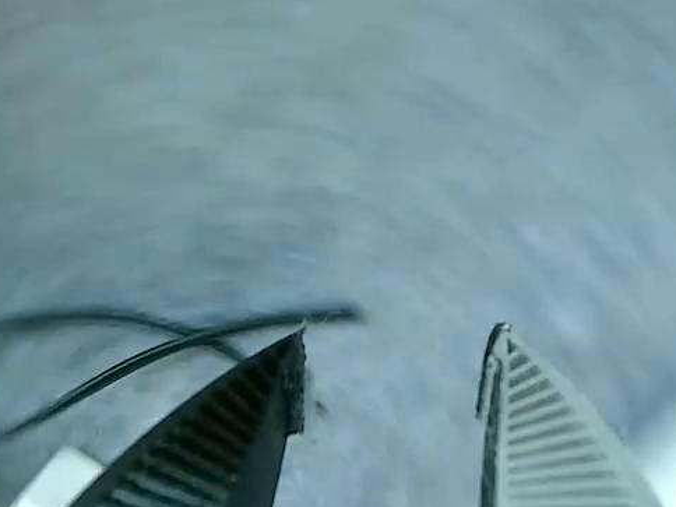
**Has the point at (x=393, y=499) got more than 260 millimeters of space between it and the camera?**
no

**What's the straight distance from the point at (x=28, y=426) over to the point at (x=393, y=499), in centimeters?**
12.4 centimeters

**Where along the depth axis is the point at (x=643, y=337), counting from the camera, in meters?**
0.175 meters

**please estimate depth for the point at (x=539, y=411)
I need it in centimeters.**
10.0 centimeters

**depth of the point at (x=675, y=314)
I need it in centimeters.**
17.2 centimeters

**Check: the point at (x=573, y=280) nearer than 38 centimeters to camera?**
yes

